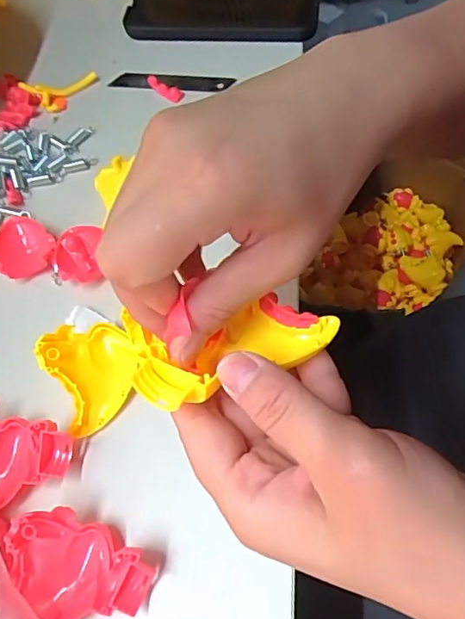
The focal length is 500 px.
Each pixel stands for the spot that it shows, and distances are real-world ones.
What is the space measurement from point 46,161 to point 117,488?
240mm

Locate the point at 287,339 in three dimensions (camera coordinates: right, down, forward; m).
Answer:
(0.023, 0.013, 0.208)

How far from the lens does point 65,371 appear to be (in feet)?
0.943

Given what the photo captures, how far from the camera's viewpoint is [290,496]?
162mm

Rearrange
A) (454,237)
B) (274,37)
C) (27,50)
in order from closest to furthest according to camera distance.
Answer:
(274,37) → (27,50) → (454,237)

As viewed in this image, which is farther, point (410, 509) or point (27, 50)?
point (27, 50)

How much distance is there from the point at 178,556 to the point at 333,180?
0.636 feet

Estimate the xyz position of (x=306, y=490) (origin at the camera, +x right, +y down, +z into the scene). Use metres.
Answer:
(0.024, 0.059, 0.162)

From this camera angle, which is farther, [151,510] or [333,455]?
[151,510]

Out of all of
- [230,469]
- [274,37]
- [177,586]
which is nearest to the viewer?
[230,469]

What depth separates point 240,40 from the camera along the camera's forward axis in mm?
421

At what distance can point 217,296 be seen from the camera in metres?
0.189

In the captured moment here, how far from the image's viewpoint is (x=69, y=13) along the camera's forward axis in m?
0.491

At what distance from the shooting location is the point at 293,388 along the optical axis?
17.0cm

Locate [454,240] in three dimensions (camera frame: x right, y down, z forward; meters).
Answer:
(0.402, -0.125, 0.895)

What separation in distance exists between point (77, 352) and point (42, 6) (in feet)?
1.276

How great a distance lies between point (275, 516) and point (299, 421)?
3.2cm

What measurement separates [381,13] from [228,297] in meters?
1.619

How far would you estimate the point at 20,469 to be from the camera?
27.9 centimetres

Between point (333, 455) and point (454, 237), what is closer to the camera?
point (333, 455)

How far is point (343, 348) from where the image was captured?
21.59 inches

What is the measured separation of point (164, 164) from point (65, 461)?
0.175 meters

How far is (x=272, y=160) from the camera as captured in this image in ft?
0.518
